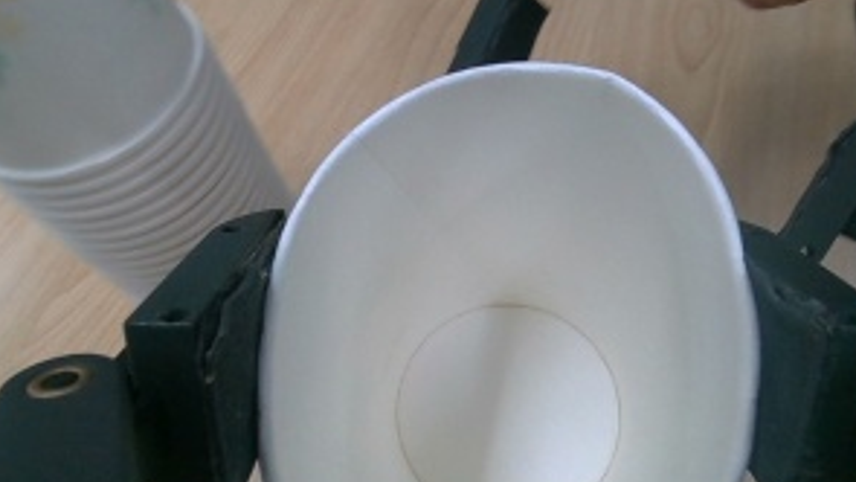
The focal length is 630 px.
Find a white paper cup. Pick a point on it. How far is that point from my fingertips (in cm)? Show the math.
Where the fingertips would meet: pixel (503, 275), depth: about 11.2 cm
White paper cup: pixel (509, 376), depth: about 12.5 cm
Forward = object depth - fingertip depth = 12.5 - 11.2 = 1.3 cm
Right of the fingertips: about 0.2 cm
Down from the fingertips: about 2.0 cm
Straight-line distance = sqrt(forward^2 + right^2 + down^2) = sqrt(1.3^2 + 0.2^2 + 2.0^2) = 2.4 cm
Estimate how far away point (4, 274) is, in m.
0.266
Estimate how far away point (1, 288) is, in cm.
26.2
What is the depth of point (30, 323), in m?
0.253
